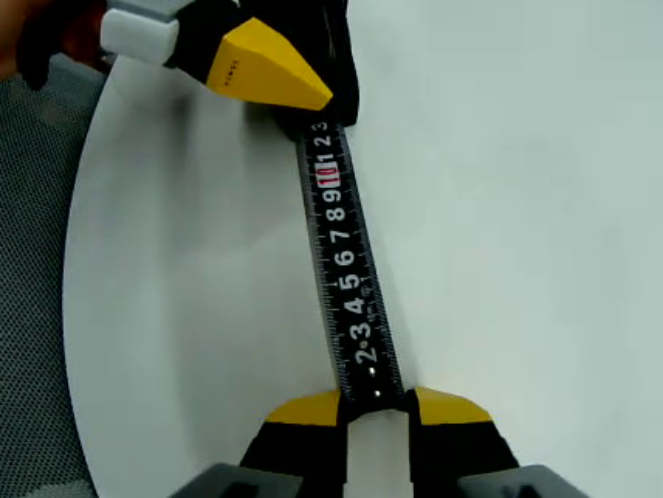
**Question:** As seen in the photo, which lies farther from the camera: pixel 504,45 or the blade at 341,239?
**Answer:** pixel 504,45

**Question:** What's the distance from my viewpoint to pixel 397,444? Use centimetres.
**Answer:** 11.7

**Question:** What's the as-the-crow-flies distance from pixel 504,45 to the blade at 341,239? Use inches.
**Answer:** 6.6

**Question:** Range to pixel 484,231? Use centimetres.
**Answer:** 13.3

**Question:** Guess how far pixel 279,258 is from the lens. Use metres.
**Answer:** 0.149

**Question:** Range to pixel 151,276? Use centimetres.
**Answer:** 16.1

